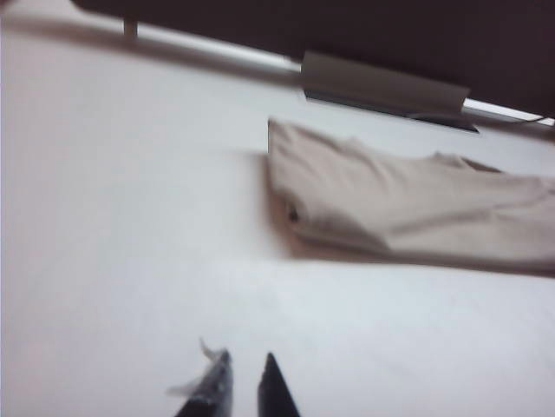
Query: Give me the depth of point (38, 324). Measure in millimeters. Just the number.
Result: 269
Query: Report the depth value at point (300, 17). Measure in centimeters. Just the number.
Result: 71.5
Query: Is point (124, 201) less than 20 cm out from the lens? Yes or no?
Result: No
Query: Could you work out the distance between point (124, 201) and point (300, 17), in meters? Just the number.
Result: 0.507
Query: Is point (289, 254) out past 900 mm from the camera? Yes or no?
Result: No
